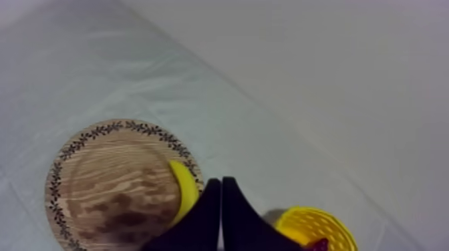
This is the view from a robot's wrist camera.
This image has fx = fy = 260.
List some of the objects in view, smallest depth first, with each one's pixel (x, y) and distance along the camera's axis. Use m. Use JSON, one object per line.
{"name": "round wooden plate", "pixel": [112, 186], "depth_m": 0.426}
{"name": "yellow banana", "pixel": [190, 194], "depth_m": 0.429}
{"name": "yellow plastic basket", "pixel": [306, 226], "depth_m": 0.456}

